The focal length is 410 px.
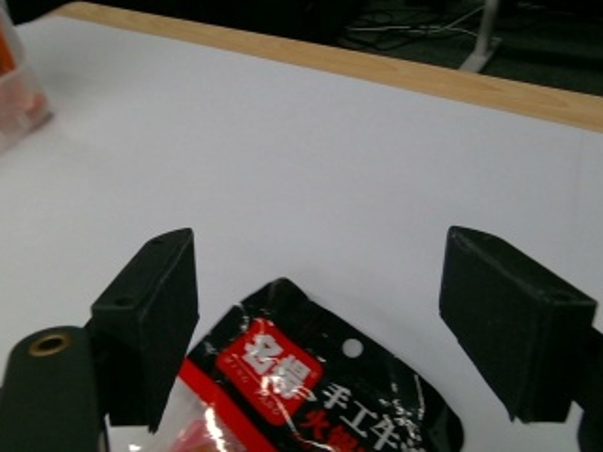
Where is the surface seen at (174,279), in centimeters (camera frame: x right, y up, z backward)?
(-2.5, -1.1, -8.0)

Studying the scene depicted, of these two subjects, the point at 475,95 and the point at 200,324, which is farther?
the point at 475,95

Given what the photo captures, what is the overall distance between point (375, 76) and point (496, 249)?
32.0 cm

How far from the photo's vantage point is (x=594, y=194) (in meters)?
0.24

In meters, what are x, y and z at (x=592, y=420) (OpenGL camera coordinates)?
(0.046, -0.031, -0.066)

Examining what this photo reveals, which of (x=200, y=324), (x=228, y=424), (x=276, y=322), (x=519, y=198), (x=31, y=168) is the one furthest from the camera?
(x=31, y=168)

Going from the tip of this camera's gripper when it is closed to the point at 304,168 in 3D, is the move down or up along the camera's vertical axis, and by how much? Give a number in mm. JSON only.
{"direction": "up", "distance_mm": 46}

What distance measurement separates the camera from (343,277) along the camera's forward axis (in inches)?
8.75

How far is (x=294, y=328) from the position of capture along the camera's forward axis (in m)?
0.18

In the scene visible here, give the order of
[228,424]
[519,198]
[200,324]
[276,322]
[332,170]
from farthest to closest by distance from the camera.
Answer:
[332,170] → [519,198] → [200,324] → [276,322] → [228,424]

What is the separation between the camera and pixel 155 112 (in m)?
0.35

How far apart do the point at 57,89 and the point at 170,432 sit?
14.51 inches

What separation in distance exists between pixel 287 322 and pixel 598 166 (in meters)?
0.22

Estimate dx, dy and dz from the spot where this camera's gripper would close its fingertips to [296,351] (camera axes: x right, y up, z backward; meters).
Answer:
(-0.006, -0.047, -0.064)

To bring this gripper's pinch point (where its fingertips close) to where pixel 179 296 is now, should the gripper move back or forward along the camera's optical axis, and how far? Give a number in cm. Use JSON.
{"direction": "back", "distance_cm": 3.0}

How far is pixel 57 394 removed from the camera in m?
0.05

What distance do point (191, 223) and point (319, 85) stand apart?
0.561 ft

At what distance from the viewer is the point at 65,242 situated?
261mm

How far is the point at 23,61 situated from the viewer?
33.1cm

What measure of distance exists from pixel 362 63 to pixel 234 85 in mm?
126

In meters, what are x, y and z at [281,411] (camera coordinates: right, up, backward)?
(-0.008, -0.073, -0.160)

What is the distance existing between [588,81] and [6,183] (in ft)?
5.62

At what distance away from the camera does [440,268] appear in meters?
0.22

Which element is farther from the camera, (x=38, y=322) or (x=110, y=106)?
(x=110, y=106)

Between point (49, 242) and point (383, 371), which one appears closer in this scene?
point (383, 371)

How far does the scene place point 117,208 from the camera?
0.908 feet

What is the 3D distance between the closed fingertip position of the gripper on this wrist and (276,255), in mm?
126
